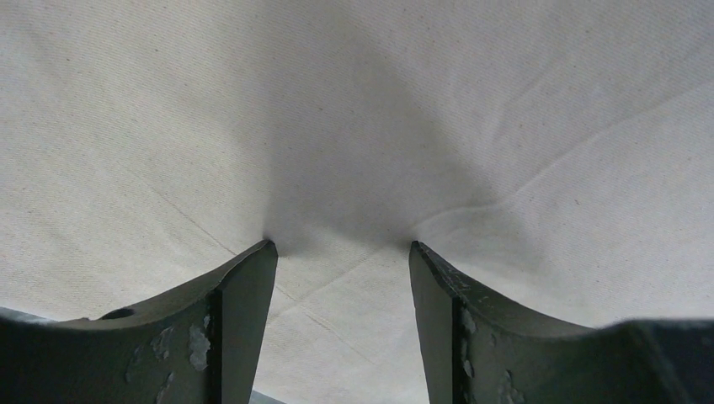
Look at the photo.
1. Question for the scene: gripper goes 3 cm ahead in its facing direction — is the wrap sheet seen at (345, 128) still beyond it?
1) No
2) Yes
1)
